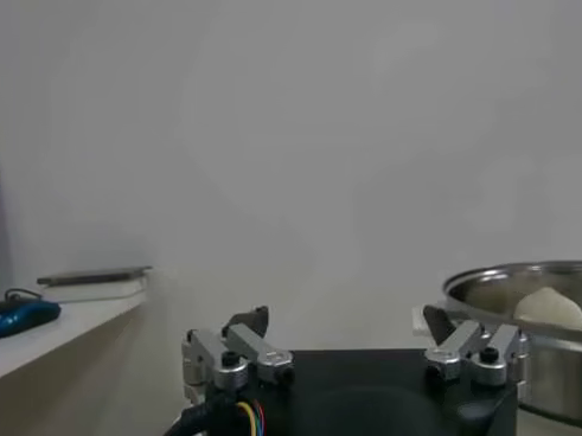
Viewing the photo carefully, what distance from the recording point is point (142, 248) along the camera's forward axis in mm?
670

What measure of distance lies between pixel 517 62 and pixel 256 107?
1.437 ft

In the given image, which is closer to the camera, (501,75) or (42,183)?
(501,75)

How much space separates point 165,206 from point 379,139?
1.219 feet

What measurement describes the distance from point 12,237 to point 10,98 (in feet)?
0.742

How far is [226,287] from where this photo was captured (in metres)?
0.666

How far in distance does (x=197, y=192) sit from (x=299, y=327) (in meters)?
0.284

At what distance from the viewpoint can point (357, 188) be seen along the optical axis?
642 mm

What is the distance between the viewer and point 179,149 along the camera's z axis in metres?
0.659

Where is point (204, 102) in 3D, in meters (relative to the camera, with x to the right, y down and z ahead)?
(-0.139, -0.188, 0.652)

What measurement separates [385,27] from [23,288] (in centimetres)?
73.7

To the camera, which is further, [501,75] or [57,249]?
[57,249]

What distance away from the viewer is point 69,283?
23.84 inches

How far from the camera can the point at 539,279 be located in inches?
18.65

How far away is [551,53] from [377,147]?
32.9 centimetres

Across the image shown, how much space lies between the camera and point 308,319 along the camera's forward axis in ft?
2.174

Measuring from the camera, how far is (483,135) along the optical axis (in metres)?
0.622

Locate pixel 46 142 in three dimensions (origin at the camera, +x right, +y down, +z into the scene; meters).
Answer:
(-0.397, -0.123, 0.673)

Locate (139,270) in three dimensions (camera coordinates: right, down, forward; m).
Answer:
(-0.231, 0.081, 0.620)

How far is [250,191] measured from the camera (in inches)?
25.74

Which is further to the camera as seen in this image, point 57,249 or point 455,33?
point 57,249
